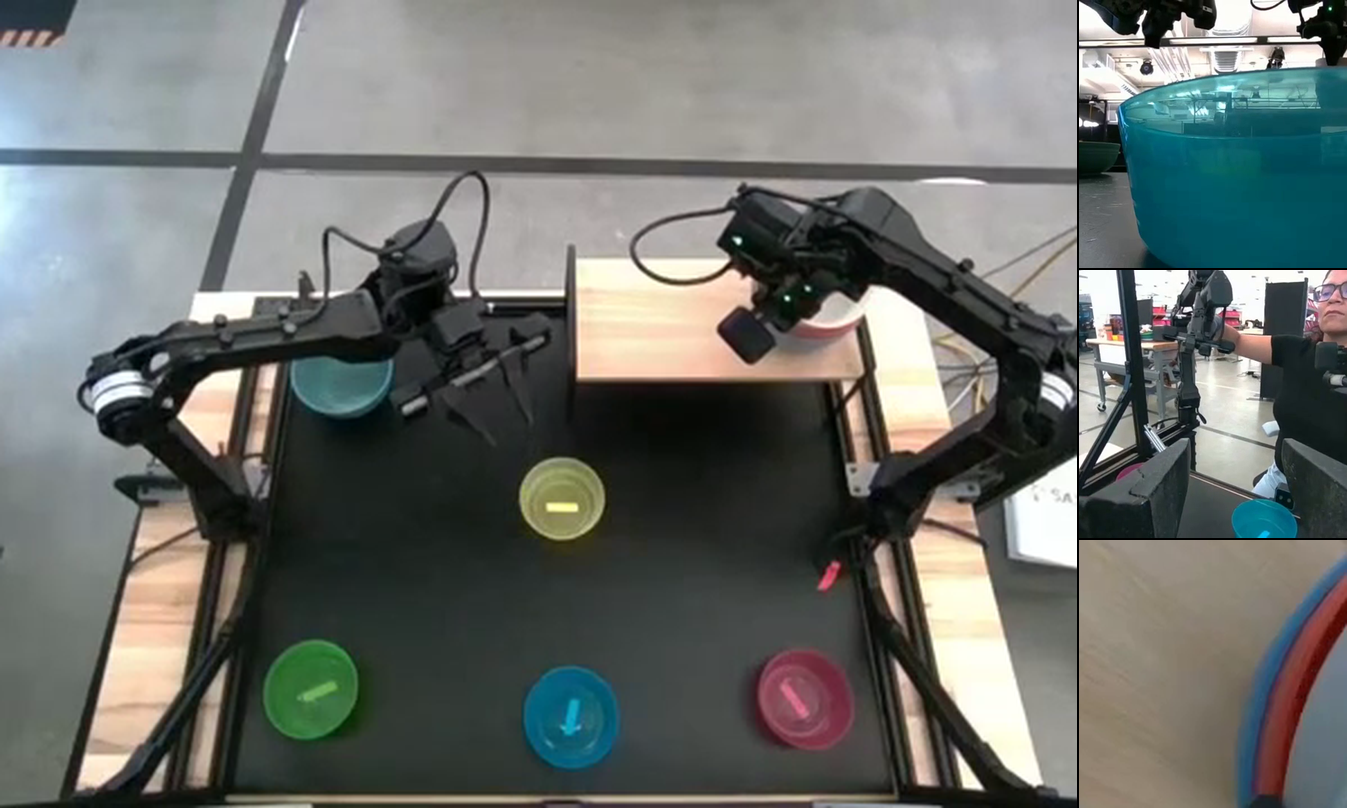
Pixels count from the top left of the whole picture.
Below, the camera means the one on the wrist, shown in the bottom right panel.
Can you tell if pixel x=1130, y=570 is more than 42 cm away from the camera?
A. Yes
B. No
B.
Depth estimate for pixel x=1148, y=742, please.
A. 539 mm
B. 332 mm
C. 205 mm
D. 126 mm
C.
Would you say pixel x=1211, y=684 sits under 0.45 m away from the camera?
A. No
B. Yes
B.
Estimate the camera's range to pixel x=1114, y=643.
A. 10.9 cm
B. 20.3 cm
B.
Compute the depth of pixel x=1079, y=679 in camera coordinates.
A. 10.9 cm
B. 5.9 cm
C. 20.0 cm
C.
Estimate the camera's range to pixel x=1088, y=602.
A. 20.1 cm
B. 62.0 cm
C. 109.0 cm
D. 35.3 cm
A.
